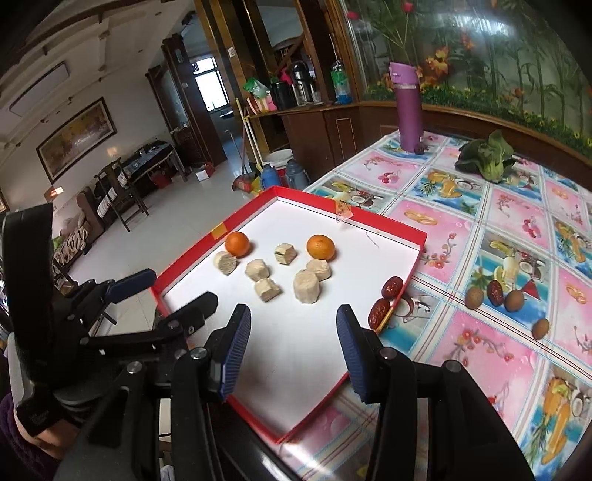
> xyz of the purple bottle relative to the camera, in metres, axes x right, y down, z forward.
(0.233, -0.367, 0.332)
